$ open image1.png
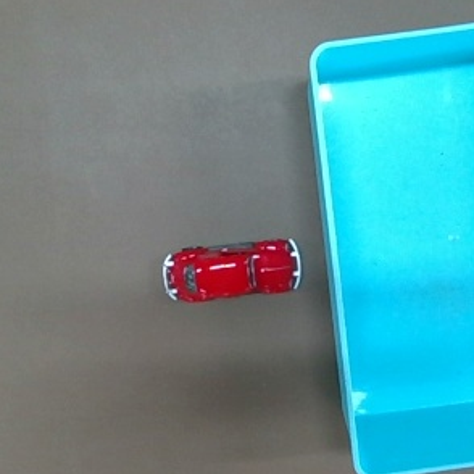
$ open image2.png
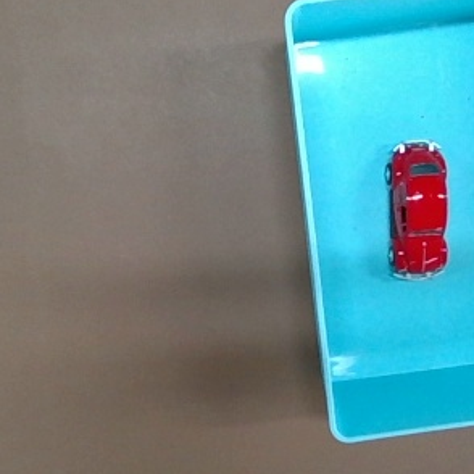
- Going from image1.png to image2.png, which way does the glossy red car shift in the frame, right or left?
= right
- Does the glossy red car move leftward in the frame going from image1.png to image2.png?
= no
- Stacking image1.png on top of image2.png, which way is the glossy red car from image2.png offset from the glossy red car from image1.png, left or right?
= right
